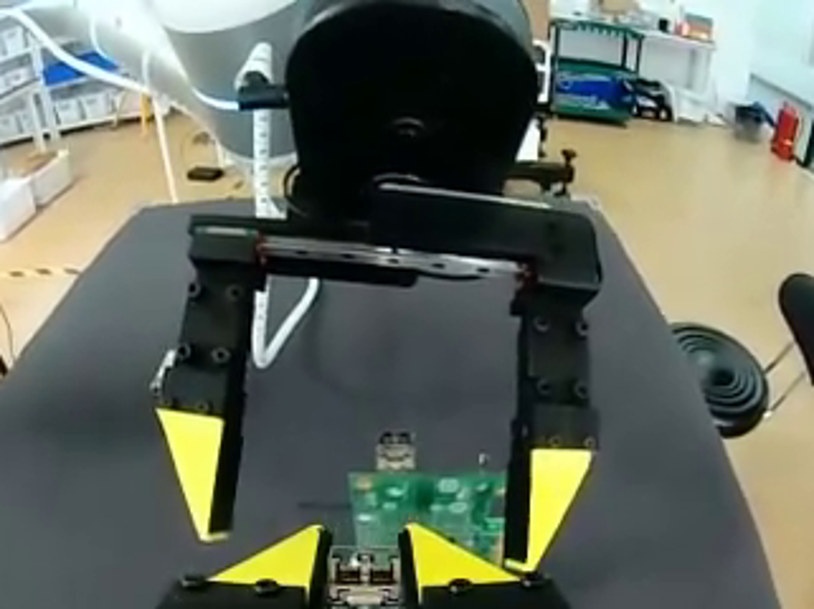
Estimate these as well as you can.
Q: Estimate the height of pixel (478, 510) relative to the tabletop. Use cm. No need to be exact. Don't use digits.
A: twelve centimetres
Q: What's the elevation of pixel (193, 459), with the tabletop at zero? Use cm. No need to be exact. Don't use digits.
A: twenty centimetres
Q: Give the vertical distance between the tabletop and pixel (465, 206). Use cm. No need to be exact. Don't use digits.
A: twenty-four centimetres
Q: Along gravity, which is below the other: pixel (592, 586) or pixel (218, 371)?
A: pixel (592, 586)
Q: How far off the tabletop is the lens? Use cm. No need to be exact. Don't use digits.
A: thirty-one centimetres
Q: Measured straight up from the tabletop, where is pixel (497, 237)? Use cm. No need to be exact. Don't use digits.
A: twenty-three centimetres
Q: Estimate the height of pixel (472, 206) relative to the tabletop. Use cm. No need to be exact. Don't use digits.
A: twenty-four centimetres
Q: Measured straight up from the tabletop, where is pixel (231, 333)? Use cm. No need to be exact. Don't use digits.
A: twenty-one centimetres
